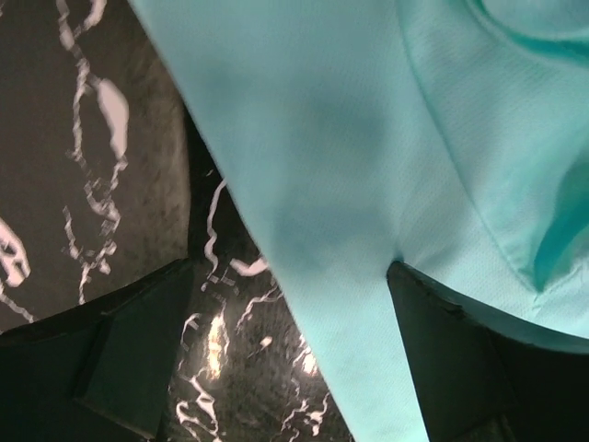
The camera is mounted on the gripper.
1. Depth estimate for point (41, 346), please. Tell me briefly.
Depth: 2.4 inches.
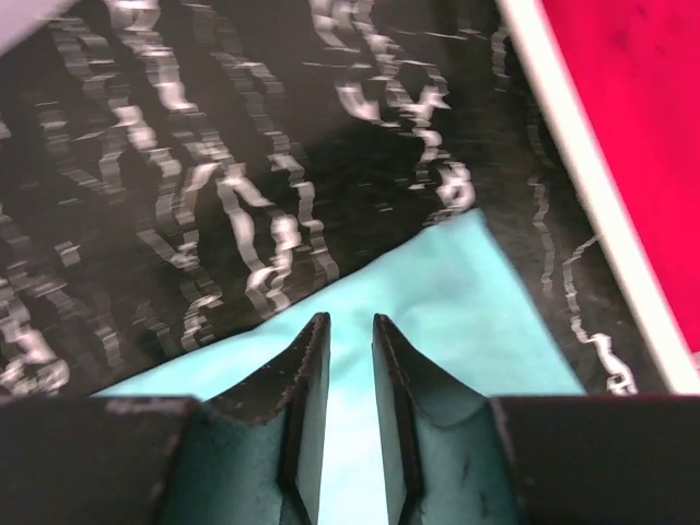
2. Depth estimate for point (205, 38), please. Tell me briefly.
Depth: 9.9 inches.
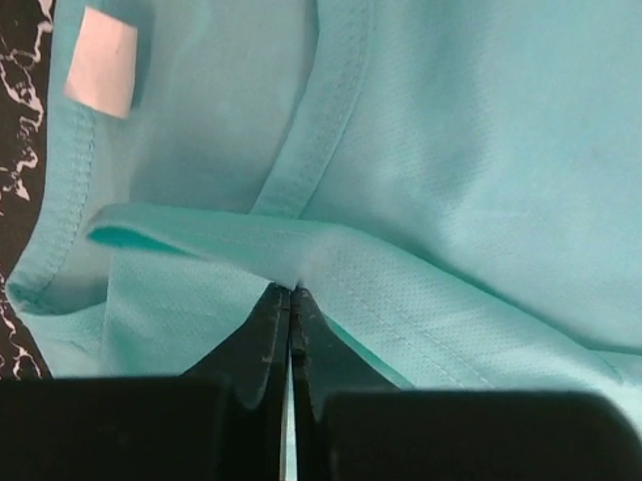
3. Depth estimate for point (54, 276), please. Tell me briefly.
Depth: 6.7 inches.
